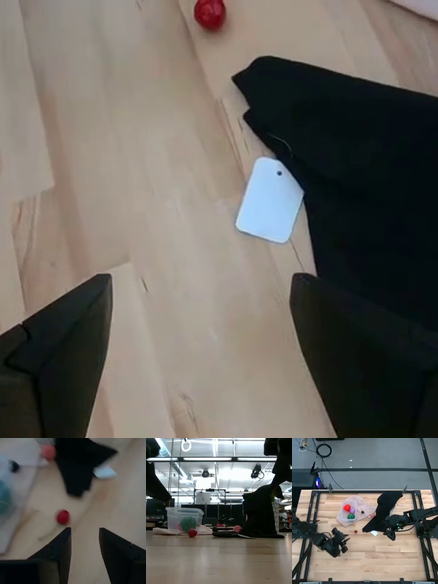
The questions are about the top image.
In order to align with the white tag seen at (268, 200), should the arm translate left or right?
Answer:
right
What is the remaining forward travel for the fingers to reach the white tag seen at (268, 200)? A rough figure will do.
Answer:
Still 152 millimeters.
